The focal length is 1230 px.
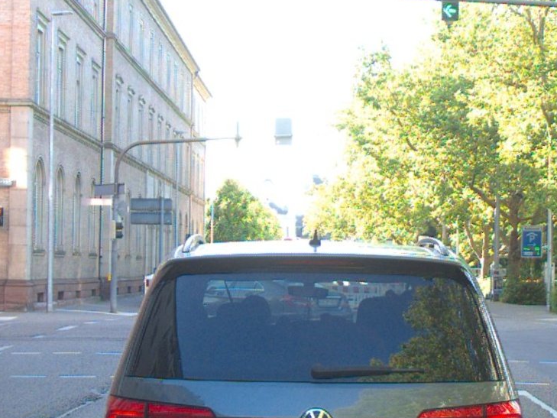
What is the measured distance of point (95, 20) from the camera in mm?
48629

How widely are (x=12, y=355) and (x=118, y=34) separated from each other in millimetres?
31763

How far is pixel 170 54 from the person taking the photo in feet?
224

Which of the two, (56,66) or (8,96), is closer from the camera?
(8,96)

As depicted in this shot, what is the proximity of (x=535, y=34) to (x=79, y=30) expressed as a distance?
16.2 metres

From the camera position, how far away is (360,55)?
63994mm

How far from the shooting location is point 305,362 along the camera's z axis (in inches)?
175

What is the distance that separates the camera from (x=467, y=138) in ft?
189

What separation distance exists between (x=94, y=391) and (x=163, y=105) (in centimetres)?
5098

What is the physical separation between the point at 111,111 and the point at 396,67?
2003 cm

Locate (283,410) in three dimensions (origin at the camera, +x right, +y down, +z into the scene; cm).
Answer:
(1, 68, 432)

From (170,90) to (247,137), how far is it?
2911 centimetres

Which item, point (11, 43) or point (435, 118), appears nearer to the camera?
point (11, 43)

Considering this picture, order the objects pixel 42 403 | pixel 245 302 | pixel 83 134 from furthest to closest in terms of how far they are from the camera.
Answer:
pixel 83 134, pixel 42 403, pixel 245 302

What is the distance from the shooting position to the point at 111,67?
4977 cm

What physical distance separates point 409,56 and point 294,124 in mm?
28672

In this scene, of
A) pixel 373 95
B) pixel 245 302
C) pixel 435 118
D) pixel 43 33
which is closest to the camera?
pixel 245 302

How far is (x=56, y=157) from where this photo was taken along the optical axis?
41114mm

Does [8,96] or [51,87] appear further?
[51,87]

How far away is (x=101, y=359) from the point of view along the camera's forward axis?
792 inches

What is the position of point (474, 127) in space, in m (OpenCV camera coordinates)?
(9.39, -3.74, 59.01)

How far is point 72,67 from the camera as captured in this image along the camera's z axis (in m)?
43.5

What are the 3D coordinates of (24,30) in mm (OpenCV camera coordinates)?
(-7550, -5063, 37344)
